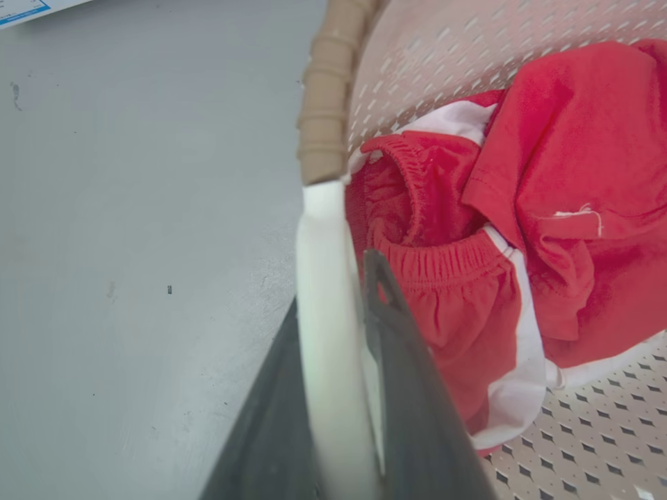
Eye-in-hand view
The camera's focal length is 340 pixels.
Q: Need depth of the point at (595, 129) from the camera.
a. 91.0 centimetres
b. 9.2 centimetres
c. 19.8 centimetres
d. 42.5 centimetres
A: c
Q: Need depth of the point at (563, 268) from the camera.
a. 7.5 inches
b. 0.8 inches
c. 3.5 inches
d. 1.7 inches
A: a
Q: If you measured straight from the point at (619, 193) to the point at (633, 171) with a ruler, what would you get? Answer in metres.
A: 0.017 metres.
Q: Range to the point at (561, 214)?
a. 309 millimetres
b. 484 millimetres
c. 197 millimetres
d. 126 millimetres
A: c
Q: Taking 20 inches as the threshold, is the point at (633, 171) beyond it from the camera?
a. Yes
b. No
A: b
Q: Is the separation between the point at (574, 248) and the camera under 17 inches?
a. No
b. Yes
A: b
